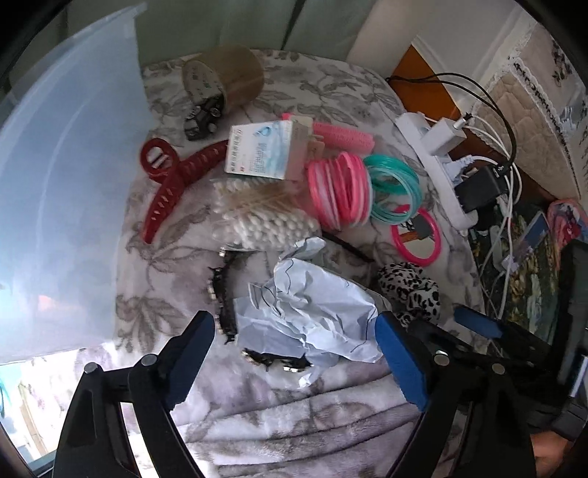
Query: Let me know the depth of the surface at x=399, y=398.
Result: The depth is 14.5 cm.
Query: Can you see whether the surface at x=229, y=234 or the surface at x=435, y=137 is farther from the camera?
Result: Probably the surface at x=435, y=137.
Query: What's the z-distance of the surface at x=146, y=184 from the camera?
Result: I'd estimate 18.3 cm.
